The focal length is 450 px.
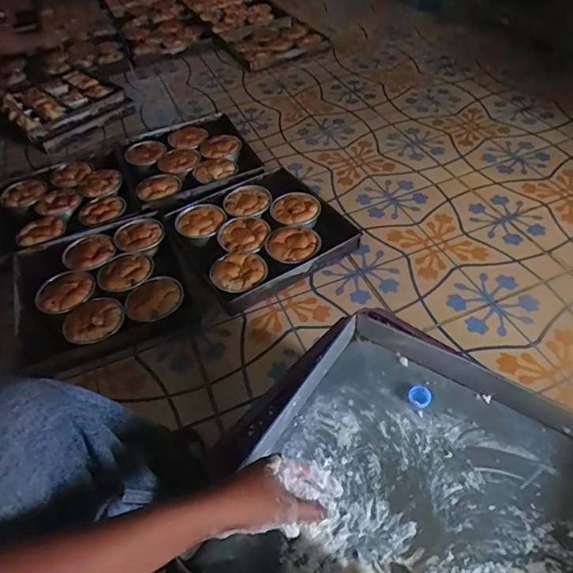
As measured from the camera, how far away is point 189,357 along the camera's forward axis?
110.6 cm

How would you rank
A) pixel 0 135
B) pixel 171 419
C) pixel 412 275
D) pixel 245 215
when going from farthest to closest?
1. pixel 0 135
2. pixel 245 215
3. pixel 412 275
4. pixel 171 419

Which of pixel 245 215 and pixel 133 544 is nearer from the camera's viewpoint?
pixel 133 544

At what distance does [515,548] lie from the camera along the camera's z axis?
1.843 feet

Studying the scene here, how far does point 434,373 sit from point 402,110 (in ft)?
4.703

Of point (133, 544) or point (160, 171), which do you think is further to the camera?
point (160, 171)

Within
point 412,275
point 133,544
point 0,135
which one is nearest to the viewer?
point 133,544

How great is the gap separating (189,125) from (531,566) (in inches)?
67.62

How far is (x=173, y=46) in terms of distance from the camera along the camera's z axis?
2368mm

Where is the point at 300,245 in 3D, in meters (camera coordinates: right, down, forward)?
(0.039, -0.118, 1.279)

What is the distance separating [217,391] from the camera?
1.078 meters

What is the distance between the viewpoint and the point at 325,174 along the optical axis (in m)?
1.585

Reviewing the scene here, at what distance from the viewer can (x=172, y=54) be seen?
2.348m

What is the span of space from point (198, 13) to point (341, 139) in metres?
1.260

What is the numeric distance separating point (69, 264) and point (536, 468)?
4.103 ft

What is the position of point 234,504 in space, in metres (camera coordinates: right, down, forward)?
(-0.051, 0.211, 0.433)

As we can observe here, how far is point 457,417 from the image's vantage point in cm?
68.1

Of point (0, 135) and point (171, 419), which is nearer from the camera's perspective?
point (171, 419)

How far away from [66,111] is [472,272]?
173.7cm

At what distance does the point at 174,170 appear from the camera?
61.45 inches

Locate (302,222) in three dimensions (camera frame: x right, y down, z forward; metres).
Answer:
(0.050, -0.198, 1.379)

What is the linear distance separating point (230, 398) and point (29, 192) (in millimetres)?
1204

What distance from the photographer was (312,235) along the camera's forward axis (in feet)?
4.274
